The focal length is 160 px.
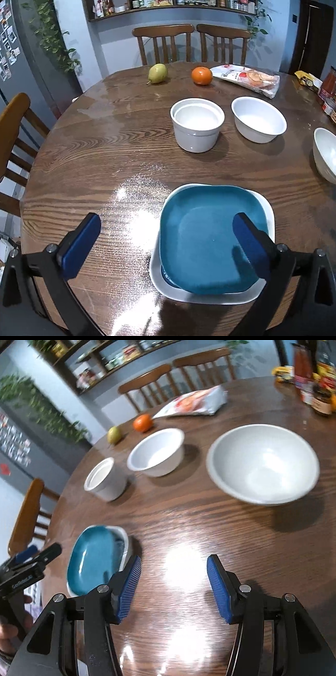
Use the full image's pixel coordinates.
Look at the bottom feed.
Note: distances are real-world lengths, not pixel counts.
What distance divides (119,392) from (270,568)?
1.361 metres

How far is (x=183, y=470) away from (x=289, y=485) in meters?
0.186

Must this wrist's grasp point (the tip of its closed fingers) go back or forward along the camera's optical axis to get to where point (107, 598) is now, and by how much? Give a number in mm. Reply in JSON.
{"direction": "back", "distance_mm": 59}

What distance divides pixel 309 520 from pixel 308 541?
0.029 m

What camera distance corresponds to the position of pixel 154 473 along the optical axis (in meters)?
0.283

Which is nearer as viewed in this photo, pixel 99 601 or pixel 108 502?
pixel 99 601

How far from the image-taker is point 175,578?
19.2 cm

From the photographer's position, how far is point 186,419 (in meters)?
0.395

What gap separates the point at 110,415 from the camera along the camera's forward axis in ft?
4.301

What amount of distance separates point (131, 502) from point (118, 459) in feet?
0.677

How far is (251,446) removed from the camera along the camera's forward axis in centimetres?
20.6

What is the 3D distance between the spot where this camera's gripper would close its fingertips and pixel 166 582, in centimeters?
8.7

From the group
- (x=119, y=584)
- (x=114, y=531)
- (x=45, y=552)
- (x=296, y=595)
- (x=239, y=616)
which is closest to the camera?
(x=239, y=616)

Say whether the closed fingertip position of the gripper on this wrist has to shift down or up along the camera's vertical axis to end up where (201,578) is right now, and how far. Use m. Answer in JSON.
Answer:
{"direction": "down", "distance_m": 0.042}

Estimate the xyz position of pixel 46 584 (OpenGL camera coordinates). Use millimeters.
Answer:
(-364, -216, -328)

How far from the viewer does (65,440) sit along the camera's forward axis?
1111 millimetres

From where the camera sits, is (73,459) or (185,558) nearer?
(185,558)

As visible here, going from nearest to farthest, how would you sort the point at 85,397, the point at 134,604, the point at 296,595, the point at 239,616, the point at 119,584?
the point at 239,616 < the point at 119,584 < the point at 296,595 < the point at 134,604 < the point at 85,397

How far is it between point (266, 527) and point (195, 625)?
14.9 centimetres

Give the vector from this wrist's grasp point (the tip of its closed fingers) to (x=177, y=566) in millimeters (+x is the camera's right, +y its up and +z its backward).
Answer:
(5, -34, -73)

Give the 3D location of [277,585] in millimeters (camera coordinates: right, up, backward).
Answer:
(122, -85, -130)

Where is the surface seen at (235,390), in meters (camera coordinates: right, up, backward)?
(0.220, 0.398, -0.393)

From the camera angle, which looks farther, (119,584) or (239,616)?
(119,584)

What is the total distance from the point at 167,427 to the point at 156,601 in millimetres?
420

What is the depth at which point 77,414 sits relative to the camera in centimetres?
109.0

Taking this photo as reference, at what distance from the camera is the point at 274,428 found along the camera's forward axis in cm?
17.2

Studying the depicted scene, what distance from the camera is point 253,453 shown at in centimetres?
20.8
